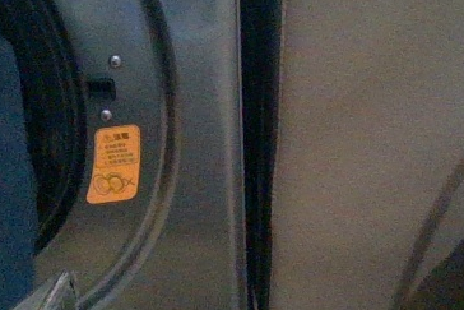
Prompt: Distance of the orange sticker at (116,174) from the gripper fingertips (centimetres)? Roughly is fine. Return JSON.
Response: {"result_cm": 27}

